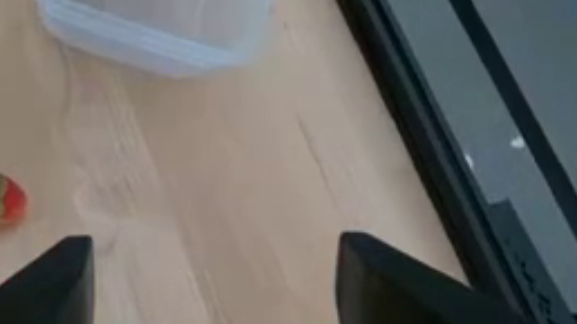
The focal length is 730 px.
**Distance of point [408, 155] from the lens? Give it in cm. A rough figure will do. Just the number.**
45

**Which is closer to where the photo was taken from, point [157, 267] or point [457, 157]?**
point [157, 267]

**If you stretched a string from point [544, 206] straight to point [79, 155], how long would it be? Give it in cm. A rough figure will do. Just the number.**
155

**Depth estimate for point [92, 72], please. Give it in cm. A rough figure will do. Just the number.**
37

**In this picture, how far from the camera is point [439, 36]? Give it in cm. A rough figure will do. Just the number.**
181

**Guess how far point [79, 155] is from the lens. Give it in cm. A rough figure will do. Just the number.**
35

